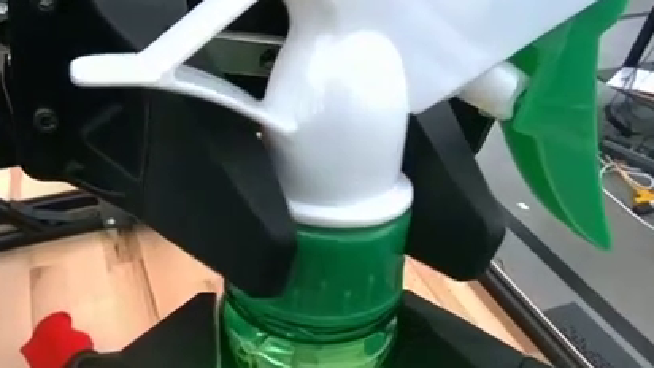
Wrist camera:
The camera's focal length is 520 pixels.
- depth from camera for the surface at column 150, row 349
(Unit: mm) Say it as you would aloud.
- Seventy millimetres.
- How much is the distance from the surface at column 597, row 348 to the green shoulder located at column 308, row 365, in mm? Say it as you would aloud.
- Eight hundred sixty-six millimetres.
- What distance is the green shoulder located at column 308, row 365 from the camera at, in mm? Say it as you would aloud.
- Eighty-one millimetres.
- Give me the direct distance from the surface at column 623, row 92 to the surface at column 150, row 349. (Unit: mm) Say it as you would aloud.
- Three thousand one hundred ninety-seven millimetres.
- Range to the surface at column 481, row 13, in mm? Say it as you would aloud.
- Seventy-four millimetres.
- Tell me if the surface at column 230, row 100 is beyond 200 millimetres from the camera.
- No.
- Quick one: the surface at column 529, row 203 nearer the lens than the surface at column 623, row 92?
- Yes.
- From where this photo was taken, how far away is the surface at column 597, row 348, in mm? Say it as you would aloud.
- Eight hundred thirteen millimetres.
